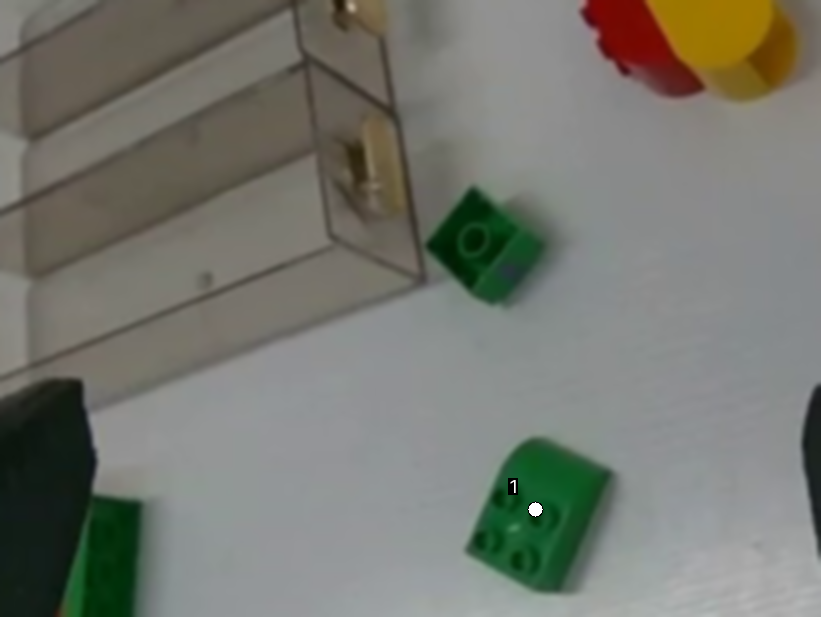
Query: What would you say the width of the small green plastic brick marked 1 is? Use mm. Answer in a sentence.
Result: The small green plastic brick marked 1 has a width of 37 mm.
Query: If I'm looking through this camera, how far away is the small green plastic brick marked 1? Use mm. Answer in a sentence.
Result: By my estimate, the small green plastic brick marked 1 is 435 mm from the camera.
